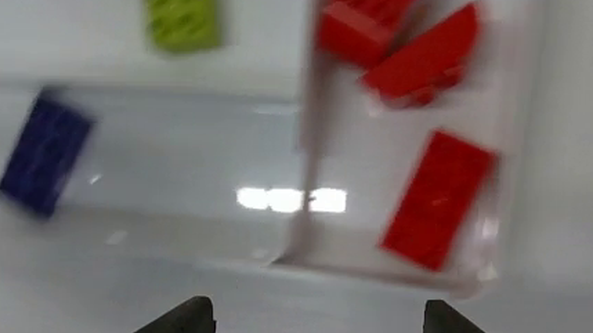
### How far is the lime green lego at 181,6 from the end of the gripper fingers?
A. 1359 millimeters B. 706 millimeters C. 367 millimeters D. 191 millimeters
D

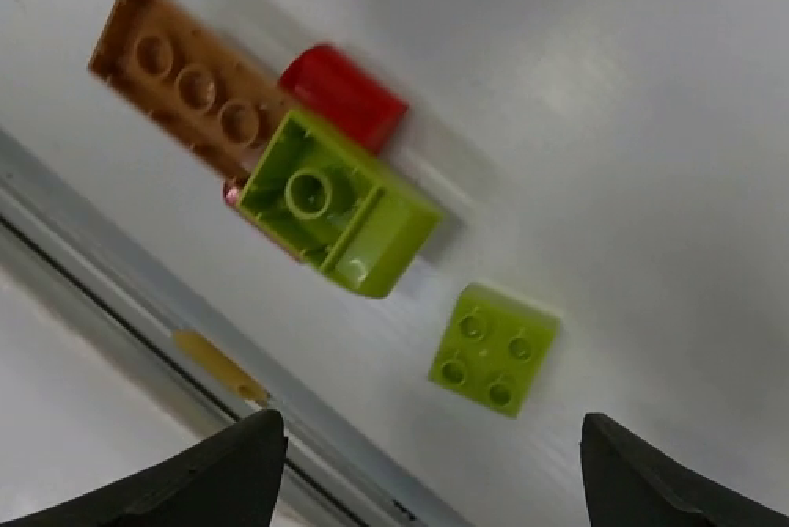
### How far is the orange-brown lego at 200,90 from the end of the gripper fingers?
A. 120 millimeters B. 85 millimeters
A

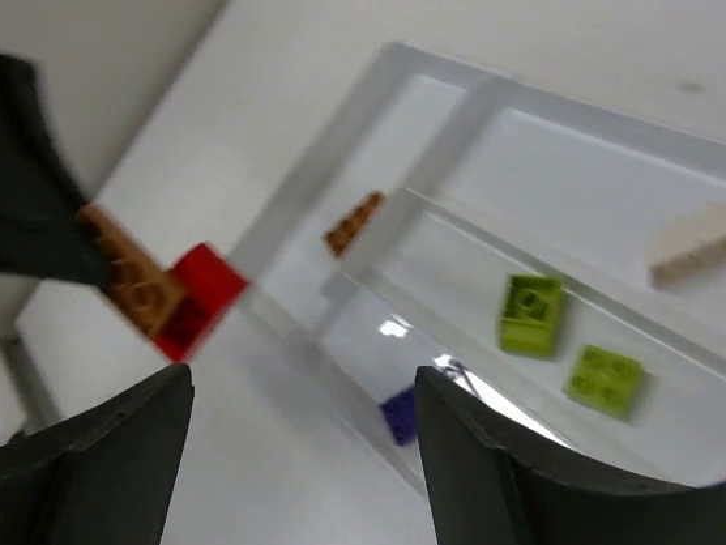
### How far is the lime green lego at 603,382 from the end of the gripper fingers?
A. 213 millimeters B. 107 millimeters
A

